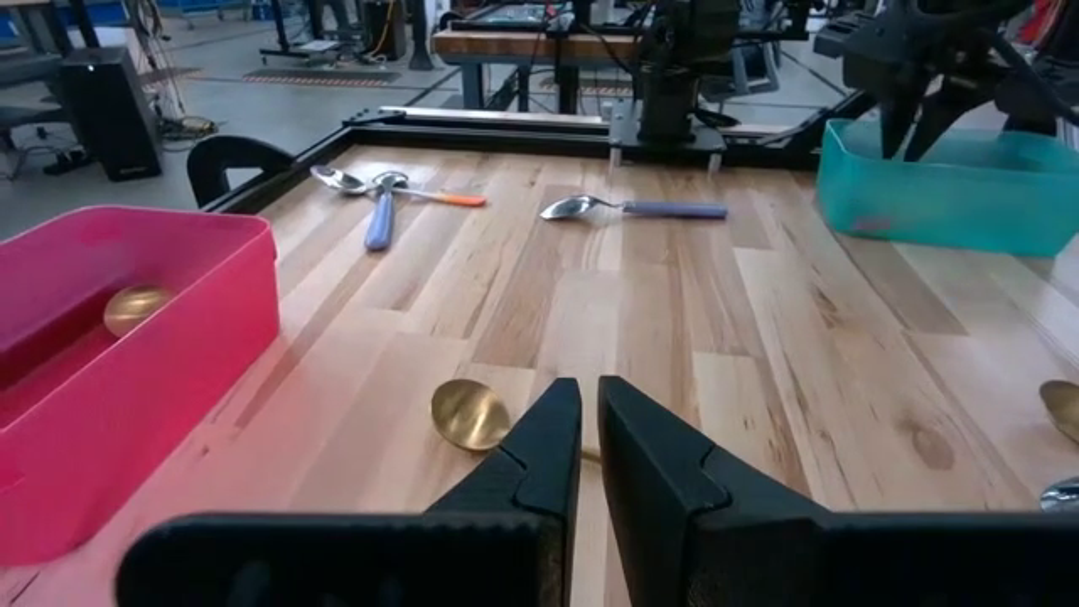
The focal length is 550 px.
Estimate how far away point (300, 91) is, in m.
4.115
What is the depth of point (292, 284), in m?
0.372
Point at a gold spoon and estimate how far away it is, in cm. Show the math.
Pixel: (469, 415)
Edge pixels: (445, 438), (492, 392)
Size in the image = √((492 − 445)² + (438 − 392)²) = 66 px
Physical size ≈ 3.1 cm
Distance from the camera = focal length × physical size / size in the image = 550 × 3.1 / 66 = 25.8 cm
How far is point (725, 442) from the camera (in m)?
0.258
